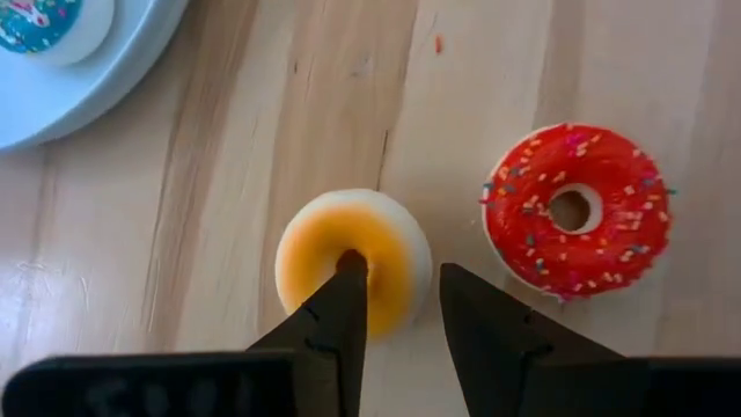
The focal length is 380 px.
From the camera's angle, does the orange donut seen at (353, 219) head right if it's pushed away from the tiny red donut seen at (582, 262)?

No

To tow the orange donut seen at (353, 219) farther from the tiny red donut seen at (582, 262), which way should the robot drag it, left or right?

Left

